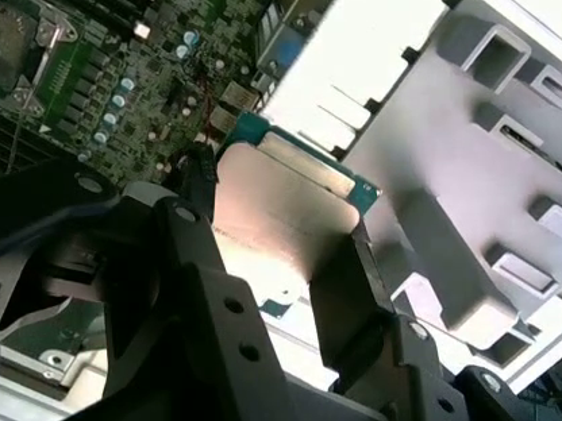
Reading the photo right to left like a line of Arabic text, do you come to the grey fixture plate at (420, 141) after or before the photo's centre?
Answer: Before.
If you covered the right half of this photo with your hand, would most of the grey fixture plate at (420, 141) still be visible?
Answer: No.
